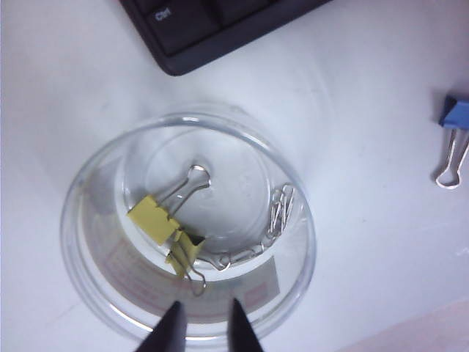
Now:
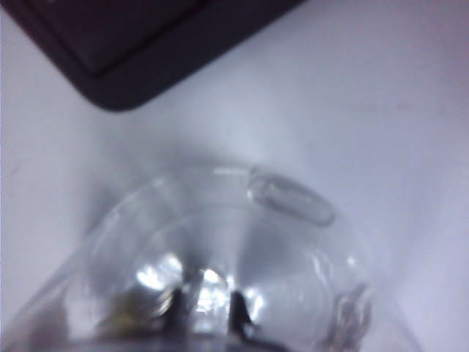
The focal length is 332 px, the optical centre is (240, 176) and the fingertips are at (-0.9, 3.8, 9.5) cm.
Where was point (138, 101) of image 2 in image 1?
[185, 71]
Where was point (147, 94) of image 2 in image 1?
[190, 68]
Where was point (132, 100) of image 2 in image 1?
[182, 71]
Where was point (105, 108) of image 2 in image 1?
[168, 73]
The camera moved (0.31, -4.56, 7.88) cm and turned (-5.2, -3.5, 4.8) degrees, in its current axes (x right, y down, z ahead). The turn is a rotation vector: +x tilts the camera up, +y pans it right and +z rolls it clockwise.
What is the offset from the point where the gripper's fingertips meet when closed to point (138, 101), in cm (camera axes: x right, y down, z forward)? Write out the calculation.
Same point in image 1: (185, 71)
Lens distortion: small
With the camera's turn undone = (185, 71) rotated by (5.2, 3.5, -4.8) degrees = (194, 42)
Shift in y = 42 − 101 = -59 px
Pixels from centre = 42 − 176 = -134 px
Depth = (focal length × move down − pixels from centre × move ahead) / shift = (332 × (-4.56) − (-134) × 7.88) / (-59) = (-1513.92 − (-1055.92)) / (-59) = -458 / (-59) = 7.8 cm
Right of the camera = (x − centre x) × depth / focal length = (138 − 240) × 7.8 / 332 = -2.4 cm
Down from the camera = (y − centre y) × depth / focal length = (101 − 176) × 7.8 / 332 = -1.8 cm
From the fingertips = (right, down, depth) − fingertips = (-2.4, -1.8, 7.8) − (-0.9, 3.8, 9.5) = (-1.5, -5.6, -1.7) cm
Between the fingers? no
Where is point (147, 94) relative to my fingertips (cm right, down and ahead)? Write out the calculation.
Same point in image 1: (190, 68)
Lens distortion: small
With the camera's turn undone = (190, 68) rotated by (5.2, 3.5, -4.8) degrees = (199, 39)
Shift in y = 39 − 94 = -55 px
Pixels from centre = 39 − 176 = -137 px
Depth = (focal length × move down − pixels from centre × move ahead) / shift = (332 × (-4.56) − (-137) × 7.88) / (-55) = (-1513.92 − (-1079.56)) / (-55) = -434.36 / (-55) = 7.9 cm
Right of the camera = (x − centre x) × depth / focal length = (147 − 240) × 7.9 / 332 = -2.2 cm
Down from the camera = (y − centre y) × depth / focal length = (94 − 176) × 7.9 / 332 = -2.0 cm
From the fingertips = (right, down, depth) − fingertips = (-2.2, -2.0, 7.9) − (-0.9, 3.8, 9.5) = (-1.3, -5.8, -1.6) cm
Between the fingers? no
